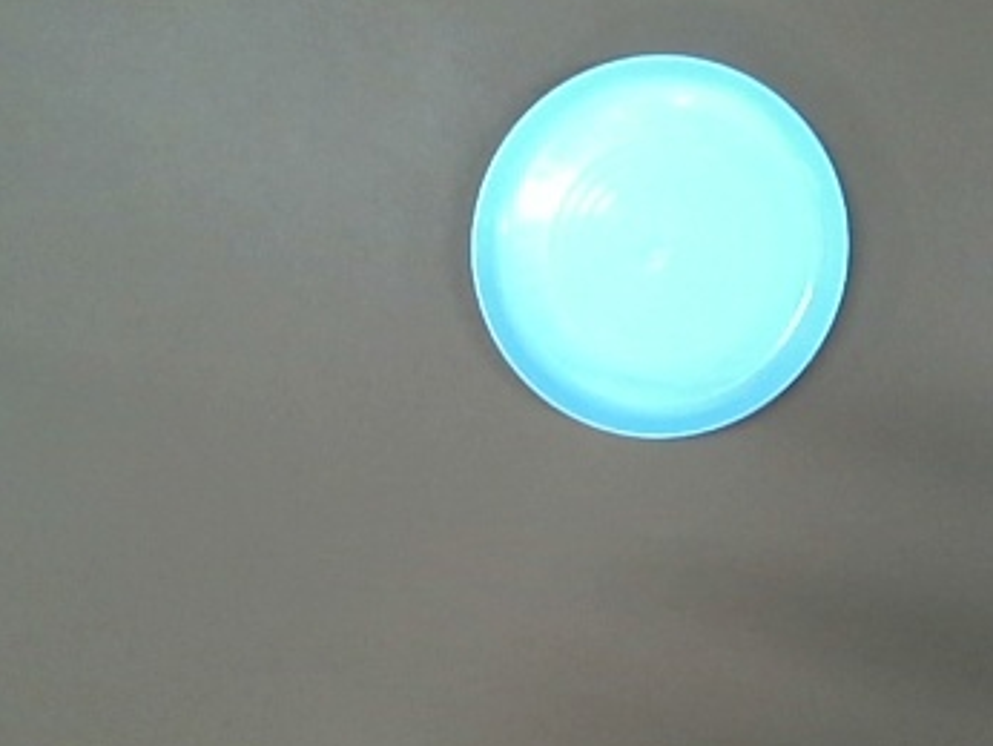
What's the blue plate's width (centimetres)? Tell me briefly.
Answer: roughly 18.8 centimeters
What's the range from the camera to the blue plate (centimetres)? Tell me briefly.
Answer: 56.0 centimeters or so.
